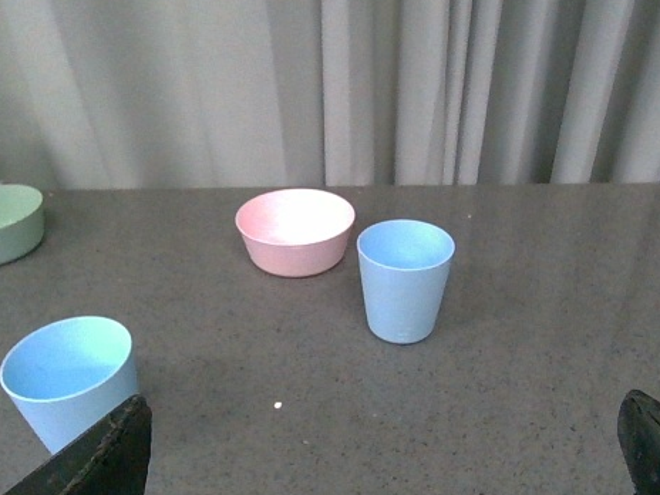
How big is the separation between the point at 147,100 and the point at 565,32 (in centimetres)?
51.5

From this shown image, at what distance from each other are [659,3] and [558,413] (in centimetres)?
50.9

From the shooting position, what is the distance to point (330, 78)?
67.3cm

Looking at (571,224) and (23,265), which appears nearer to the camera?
(23,265)

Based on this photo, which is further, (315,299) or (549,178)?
(549,178)

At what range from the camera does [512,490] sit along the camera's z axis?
344mm

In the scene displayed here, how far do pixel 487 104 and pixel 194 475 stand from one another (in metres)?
0.53

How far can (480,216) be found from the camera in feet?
2.21

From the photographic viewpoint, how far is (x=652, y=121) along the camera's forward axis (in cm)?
69.9

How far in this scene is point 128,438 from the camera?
8.7 centimetres

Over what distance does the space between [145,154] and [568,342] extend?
56.3 cm

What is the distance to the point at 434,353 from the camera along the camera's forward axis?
45.9cm

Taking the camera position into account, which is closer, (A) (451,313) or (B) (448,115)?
(A) (451,313)

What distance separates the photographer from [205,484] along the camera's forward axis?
351 millimetres

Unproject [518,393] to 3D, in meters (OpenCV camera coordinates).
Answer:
(0.142, 0.110, 0.417)

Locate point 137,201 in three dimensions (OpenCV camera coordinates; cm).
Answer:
(-24.3, -5.8, 72.3)

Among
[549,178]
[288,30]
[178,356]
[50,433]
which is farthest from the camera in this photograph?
[549,178]

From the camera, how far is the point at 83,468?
0.250 feet

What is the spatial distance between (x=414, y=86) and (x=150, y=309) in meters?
0.40

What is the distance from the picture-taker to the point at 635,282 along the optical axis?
0.55 meters

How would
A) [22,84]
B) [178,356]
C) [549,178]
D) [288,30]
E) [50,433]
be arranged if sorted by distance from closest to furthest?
1. [50,433]
2. [178,356]
3. [288,30]
4. [22,84]
5. [549,178]

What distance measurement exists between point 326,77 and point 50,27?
31.4cm

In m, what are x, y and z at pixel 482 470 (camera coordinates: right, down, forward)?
(0.099, 0.144, 0.357)
